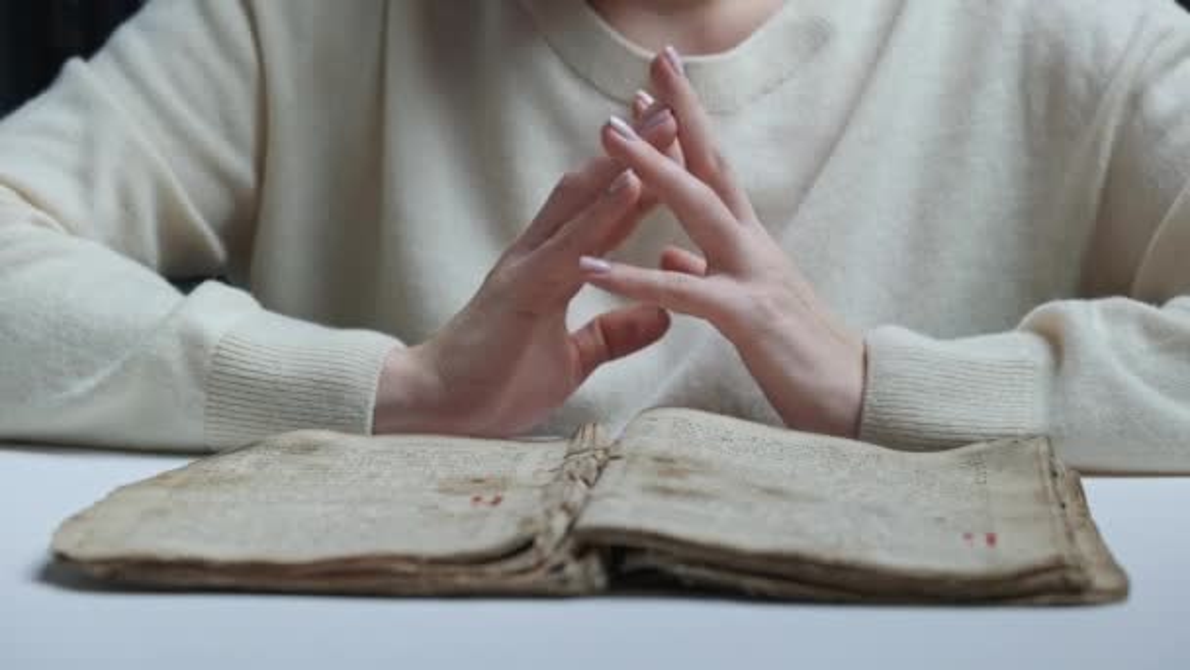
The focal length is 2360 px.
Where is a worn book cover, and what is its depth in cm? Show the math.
Pixel: (609, 520)
Opposite edges: (69, 520), (1095, 527)
Apparent span = sqrt((1095 - 69)**2 + (527 - 520)**2) = 1026 px
Real span ~ 39.0 cm
Depth = focal length * real span / apparent span = 2360 * 39.0 / 1026 = 89.7 cm
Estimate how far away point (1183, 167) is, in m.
1.23
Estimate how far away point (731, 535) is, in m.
0.86
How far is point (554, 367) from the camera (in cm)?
116.1
